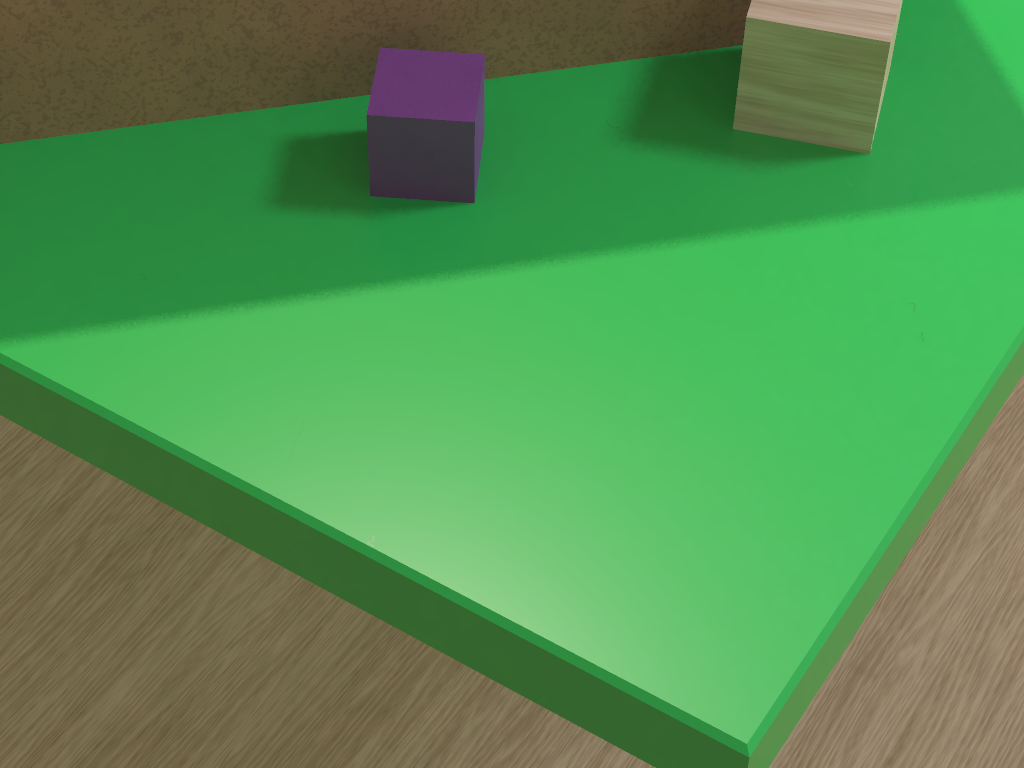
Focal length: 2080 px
1. I'd like to know which is nearer the camera: the block located at [816, 70] or the spot at [61, 630]. Answer in a sentence.
It looks like the block located at [816, 70] is nearer.
2. What distance is the spot at [928, 494] from the camera at? Tell me briefly.
Maybe 23.3 inches.
3. From this vantage point, how far off is the spot at [185, 262]? Answer in a sentence.
It's about 25.1 inches away.
4. Checking: how far is the spot at [831, 111] from my camera right now? Answer in a sentence.
The spot at [831, 111] sits about 26.4 inches away.
5. Estimate the real-world distance between the block located at [816, 70] and the spot at [61, 630]. Tell me briefly.
roughly 33.7 inches
